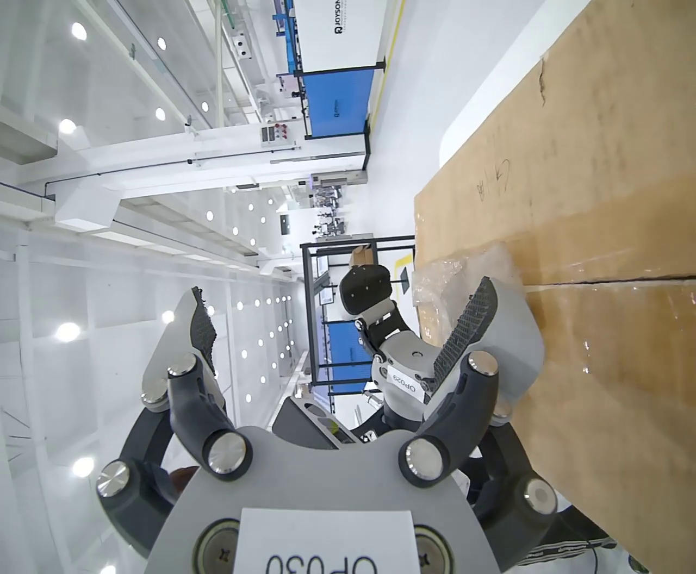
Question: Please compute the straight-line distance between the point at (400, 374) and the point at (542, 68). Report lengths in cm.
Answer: 20.8cm

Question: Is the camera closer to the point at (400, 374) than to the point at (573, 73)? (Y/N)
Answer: N

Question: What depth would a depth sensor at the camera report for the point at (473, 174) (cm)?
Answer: 18.8cm

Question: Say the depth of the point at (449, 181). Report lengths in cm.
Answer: 22.7cm

